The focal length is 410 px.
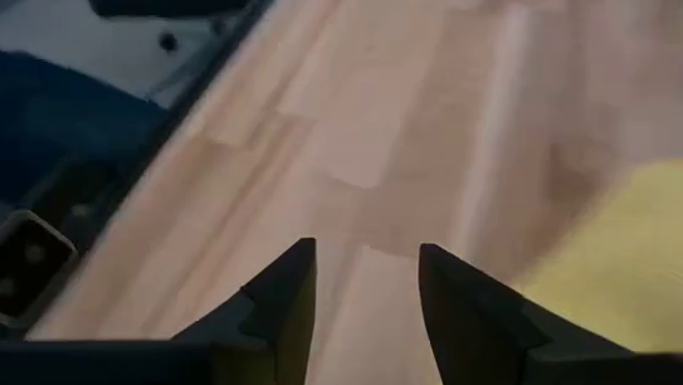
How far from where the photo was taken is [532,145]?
248 millimetres

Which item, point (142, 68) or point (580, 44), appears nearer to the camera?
point (580, 44)

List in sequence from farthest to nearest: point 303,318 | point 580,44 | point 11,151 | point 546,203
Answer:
point 11,151 > point 580,44 > point 546,203 > point 303,318

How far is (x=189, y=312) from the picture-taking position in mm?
196

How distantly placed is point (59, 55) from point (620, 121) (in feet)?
5.741

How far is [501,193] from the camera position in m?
0.230

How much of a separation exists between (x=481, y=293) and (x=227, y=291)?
6.02 inches

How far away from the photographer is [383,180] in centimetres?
23.6

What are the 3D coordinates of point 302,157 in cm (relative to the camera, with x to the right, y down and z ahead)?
(-2.4, -2.1, 24.6)

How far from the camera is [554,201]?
0.227 meters

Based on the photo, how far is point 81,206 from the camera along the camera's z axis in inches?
8.50

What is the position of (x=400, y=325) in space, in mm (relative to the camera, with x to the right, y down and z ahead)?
(27, 62, 192)

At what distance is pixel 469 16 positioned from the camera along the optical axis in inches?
12.46

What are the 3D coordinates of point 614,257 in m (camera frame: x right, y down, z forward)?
(0.138, 0.033, 0.209)

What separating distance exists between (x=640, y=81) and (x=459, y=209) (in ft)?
0.550

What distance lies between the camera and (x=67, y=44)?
4.841 ft

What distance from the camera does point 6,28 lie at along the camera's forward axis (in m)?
1.531

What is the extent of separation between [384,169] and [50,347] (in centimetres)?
21.3

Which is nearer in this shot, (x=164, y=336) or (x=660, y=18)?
(x=164, y=336)

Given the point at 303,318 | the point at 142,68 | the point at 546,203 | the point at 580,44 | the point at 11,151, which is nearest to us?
the point at 303,318

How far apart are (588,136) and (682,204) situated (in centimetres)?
6.0

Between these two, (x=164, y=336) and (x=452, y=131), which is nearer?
(x=164, y=336)

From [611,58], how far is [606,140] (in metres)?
0.079
